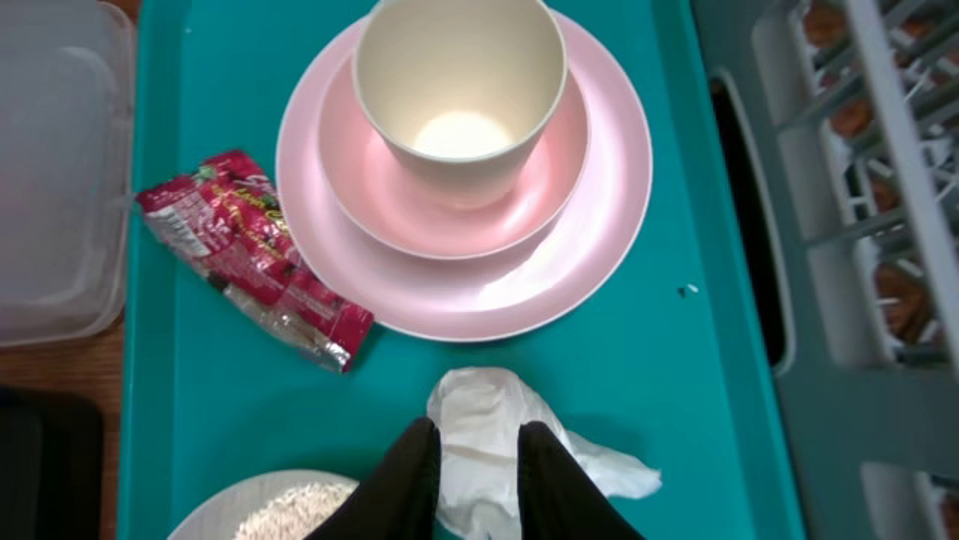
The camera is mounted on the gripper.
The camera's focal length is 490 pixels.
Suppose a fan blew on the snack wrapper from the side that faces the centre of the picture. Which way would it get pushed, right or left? left
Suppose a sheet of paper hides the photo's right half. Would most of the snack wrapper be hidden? no
